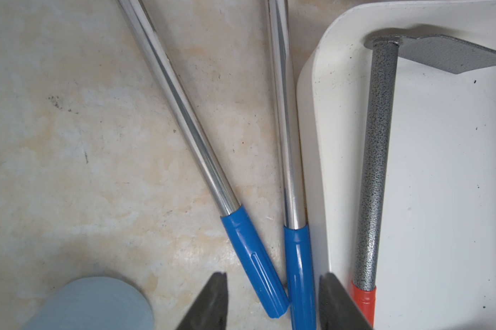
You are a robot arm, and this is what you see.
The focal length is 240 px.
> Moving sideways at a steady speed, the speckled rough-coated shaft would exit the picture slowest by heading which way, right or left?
left
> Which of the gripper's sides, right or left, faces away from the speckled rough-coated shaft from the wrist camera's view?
left
